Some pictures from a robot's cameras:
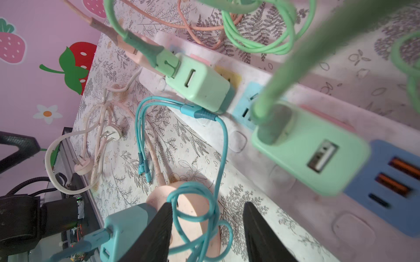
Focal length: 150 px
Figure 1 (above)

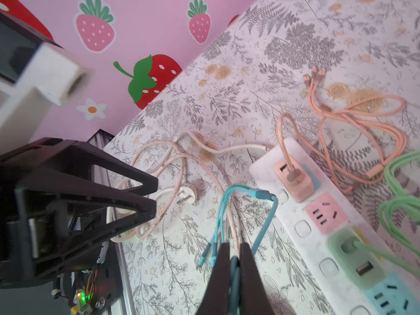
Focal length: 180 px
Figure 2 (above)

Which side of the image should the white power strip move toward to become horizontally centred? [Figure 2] Left
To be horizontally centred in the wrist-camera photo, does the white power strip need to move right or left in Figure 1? Left
